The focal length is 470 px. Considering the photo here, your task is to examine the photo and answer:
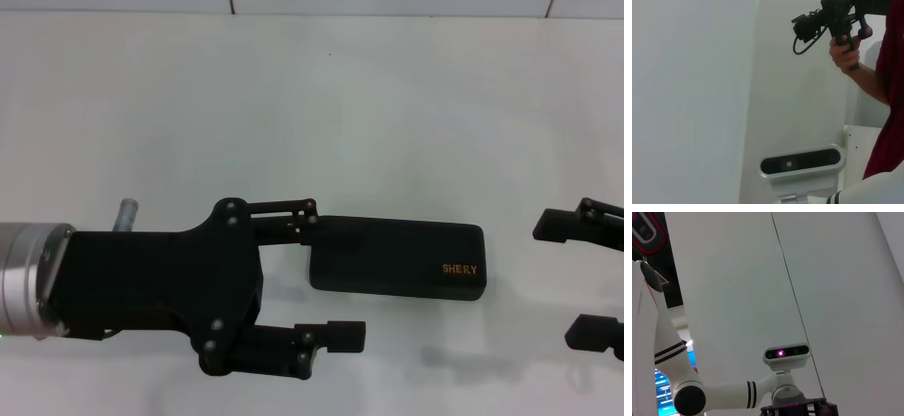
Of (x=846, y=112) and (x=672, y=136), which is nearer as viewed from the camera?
(x=672, y=136)

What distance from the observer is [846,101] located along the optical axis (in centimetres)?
199.2

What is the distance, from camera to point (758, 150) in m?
1.905

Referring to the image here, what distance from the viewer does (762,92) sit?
189.7 centimetres

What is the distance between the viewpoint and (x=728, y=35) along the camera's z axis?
868 mm

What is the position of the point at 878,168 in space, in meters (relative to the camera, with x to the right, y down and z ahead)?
(0.276, 0.165, 1.180)

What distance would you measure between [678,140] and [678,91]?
89mm

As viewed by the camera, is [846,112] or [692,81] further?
[846,112]

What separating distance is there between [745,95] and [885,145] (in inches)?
18.82

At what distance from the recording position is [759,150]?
1.905m

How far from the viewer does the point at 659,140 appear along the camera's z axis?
84.1 cm

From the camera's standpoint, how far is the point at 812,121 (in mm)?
1928

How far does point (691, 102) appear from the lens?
2.797 feet

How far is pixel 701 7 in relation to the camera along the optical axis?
86.7 cm

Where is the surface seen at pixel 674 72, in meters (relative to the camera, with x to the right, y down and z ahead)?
(-0.168, -0.053, 0.853)

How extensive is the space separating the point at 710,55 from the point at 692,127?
0.135 meters

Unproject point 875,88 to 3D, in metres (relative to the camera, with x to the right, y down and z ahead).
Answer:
(0.293, -0.036, 1.303)

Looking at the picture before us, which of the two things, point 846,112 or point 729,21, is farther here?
point 846,112

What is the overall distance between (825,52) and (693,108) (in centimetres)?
116.1

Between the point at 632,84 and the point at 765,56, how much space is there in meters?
1.090

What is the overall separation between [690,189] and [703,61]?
0.232 metres
